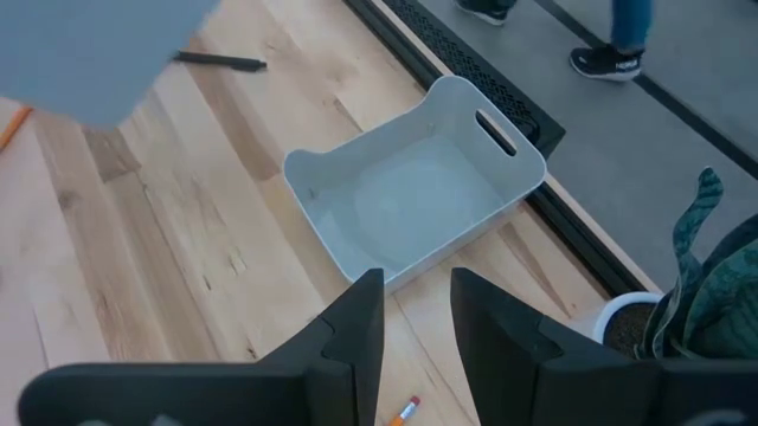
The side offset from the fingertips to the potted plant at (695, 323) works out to 167 mm to the right.
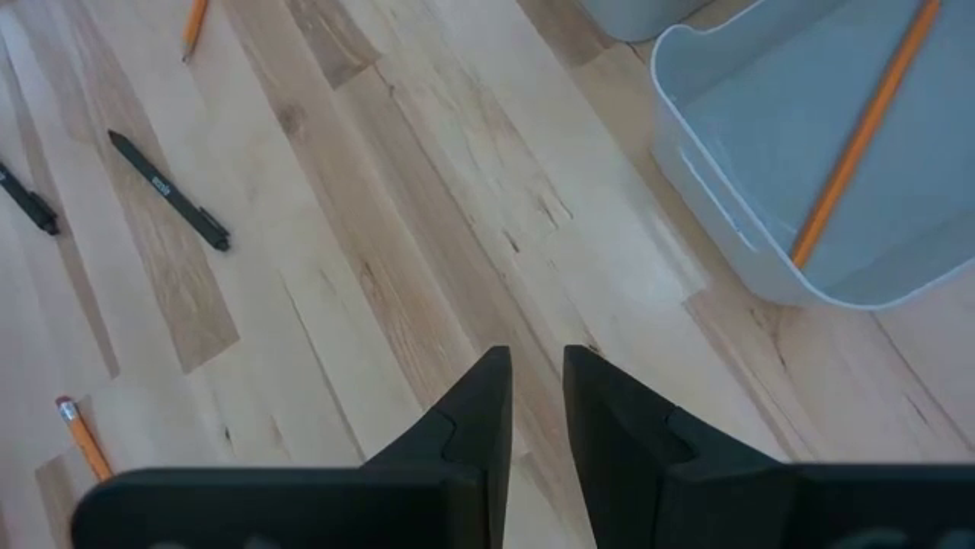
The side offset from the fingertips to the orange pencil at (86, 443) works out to 280 mm to the left.
